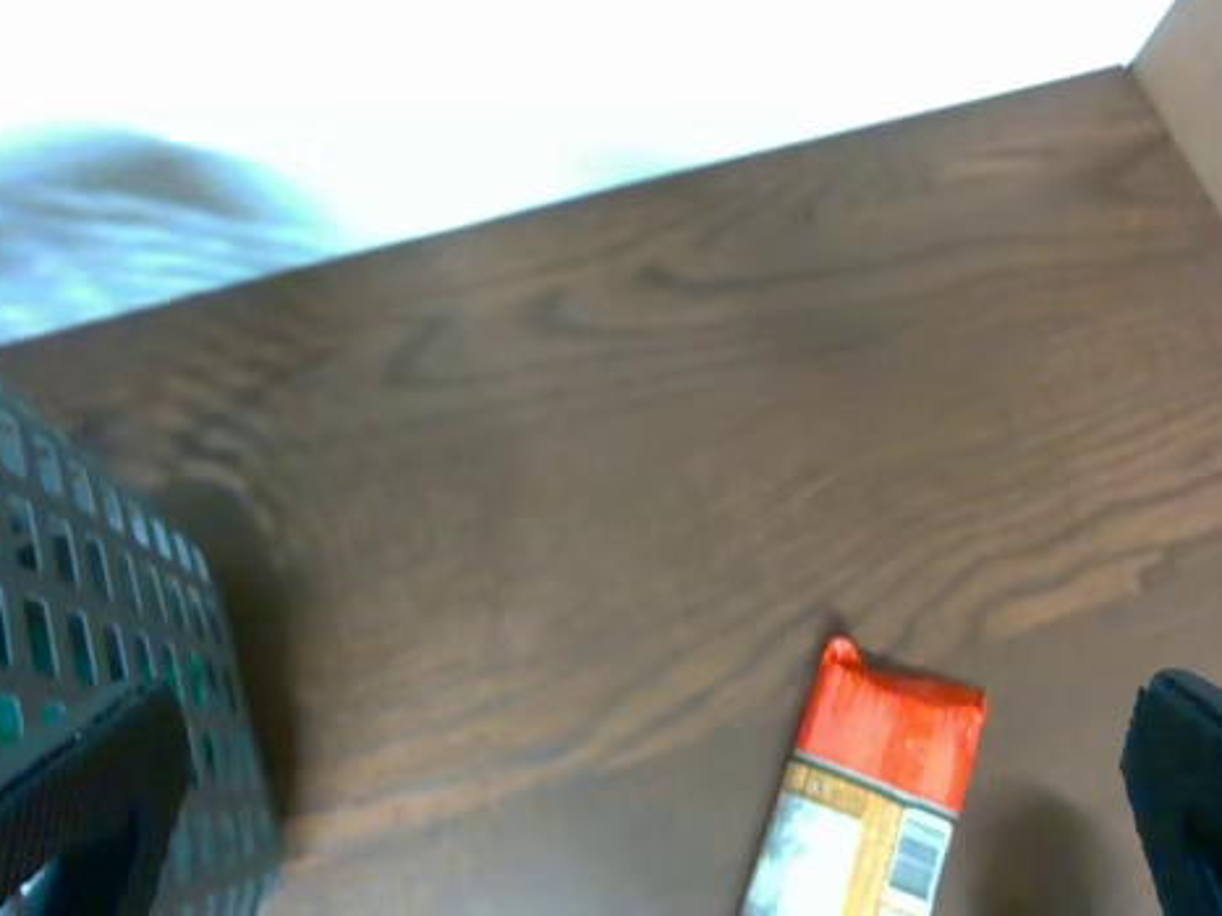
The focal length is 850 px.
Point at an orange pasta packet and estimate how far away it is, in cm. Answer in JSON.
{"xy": [877, 773], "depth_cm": 41.9}
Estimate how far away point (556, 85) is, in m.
0.47
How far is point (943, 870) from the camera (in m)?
0.43
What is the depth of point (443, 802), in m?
0.44
